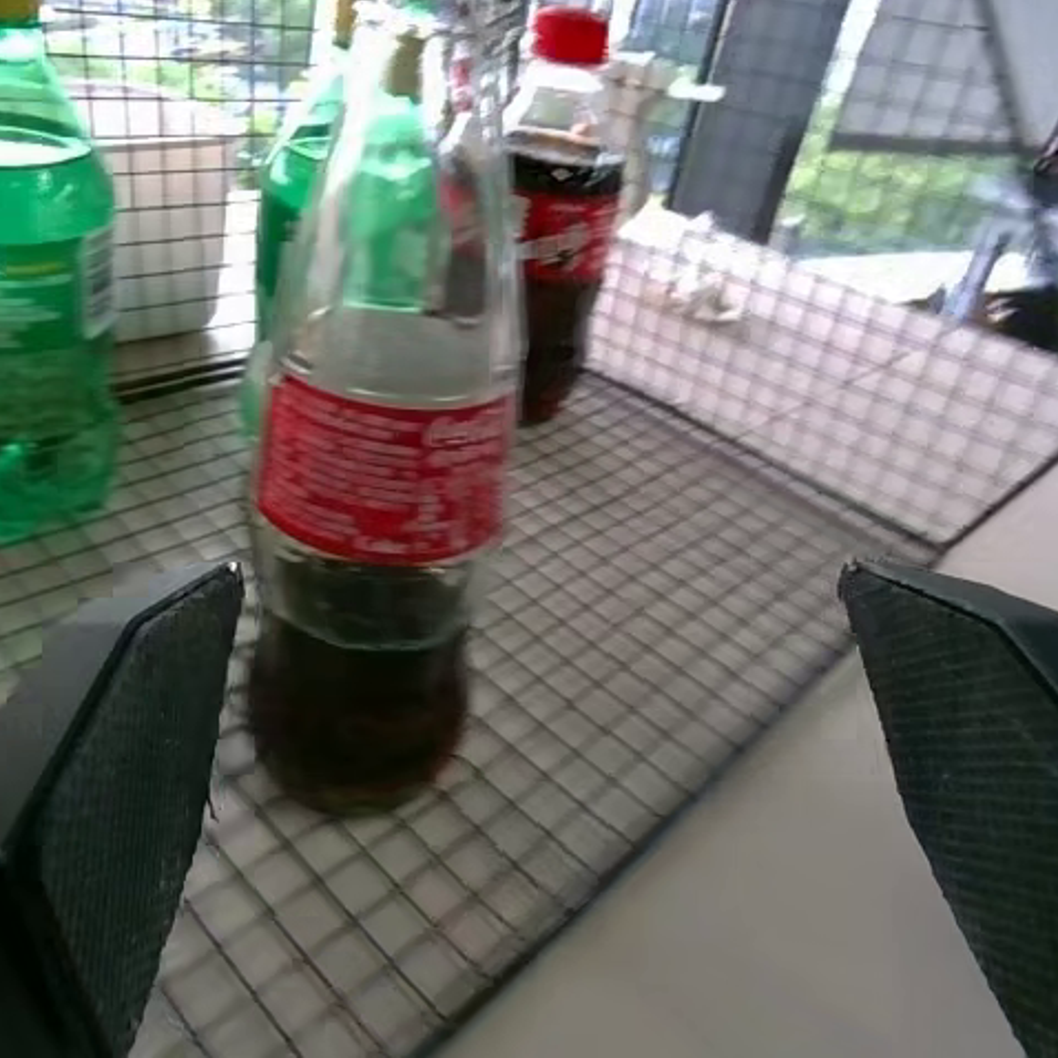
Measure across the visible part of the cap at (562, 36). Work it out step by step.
True span ≈ 2.6 cm
Opposite edges: (534, 36), (607, 36)
Apparent span = 607 − 534 = 73 px
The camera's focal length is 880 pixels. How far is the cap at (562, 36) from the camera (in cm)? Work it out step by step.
Distance = focal length × true span ÷ apparent span = 880 × 2.6 ÷ 73 = 31.3 cm
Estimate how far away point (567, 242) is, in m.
0.324
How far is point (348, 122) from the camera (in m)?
0.144
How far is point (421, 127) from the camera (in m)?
0.142
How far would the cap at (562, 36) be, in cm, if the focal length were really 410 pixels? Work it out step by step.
Distance = focal length × true span ÷ apparent span = 410 × 2.6 ÷ 73 = 14.6 cm
